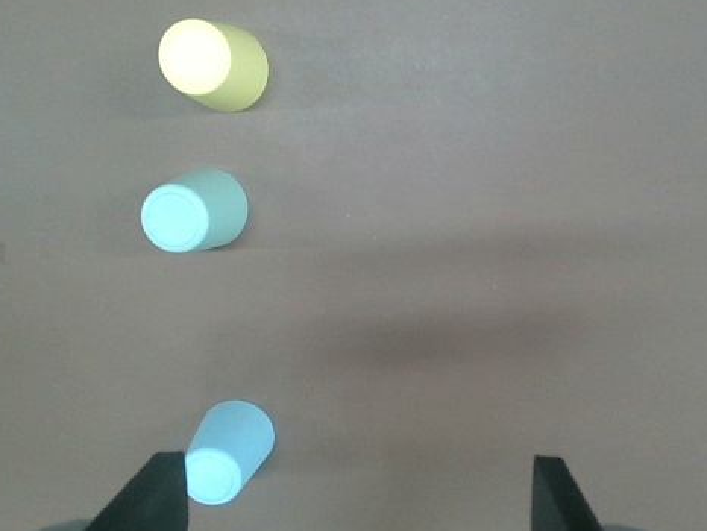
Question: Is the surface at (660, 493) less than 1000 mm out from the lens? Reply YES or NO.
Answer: YES.

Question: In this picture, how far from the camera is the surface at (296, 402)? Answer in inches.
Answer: 23.8

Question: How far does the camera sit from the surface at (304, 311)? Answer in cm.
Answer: 58.3

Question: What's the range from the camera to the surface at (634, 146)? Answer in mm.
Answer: 517

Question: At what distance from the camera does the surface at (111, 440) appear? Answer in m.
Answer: 0.632

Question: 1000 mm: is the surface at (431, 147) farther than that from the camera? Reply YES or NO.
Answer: NO.

